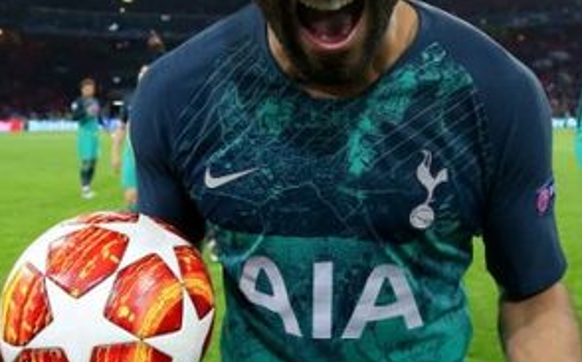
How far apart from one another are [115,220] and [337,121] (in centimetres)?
51

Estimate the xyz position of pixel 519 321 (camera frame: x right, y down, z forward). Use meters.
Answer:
(0.49, 0.30, 1.58)

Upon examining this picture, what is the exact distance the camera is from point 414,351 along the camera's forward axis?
1506mm

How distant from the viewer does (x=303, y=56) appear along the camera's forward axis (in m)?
1.38

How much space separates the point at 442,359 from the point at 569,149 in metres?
19.6

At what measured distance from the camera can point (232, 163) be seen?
60.5 inches

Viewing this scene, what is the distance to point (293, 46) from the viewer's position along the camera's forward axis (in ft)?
4.49

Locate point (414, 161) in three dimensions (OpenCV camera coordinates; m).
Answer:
(0.25, -0.04, 1.45)

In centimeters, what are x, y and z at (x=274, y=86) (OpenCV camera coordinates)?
(-3, -20, 153)

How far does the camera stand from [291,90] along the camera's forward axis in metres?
1.52

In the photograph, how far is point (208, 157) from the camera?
1.57 metres

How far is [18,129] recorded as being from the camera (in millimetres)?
36547

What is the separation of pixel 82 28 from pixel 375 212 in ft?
149

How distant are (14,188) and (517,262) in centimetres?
1223

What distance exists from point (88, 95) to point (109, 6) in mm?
35379

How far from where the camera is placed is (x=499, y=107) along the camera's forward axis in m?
1.47

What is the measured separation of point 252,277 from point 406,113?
0.46m

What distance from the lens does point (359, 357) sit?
1490 millimetres
